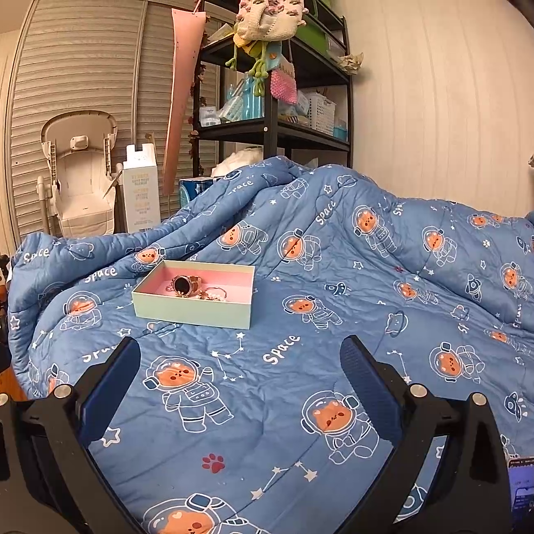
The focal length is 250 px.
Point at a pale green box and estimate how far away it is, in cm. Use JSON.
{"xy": [226, 314], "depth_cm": 38.9}
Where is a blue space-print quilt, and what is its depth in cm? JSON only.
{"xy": [233, 431], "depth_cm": 22.1}
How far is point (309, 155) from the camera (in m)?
1.55
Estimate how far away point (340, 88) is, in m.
1.20
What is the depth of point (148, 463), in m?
0.17
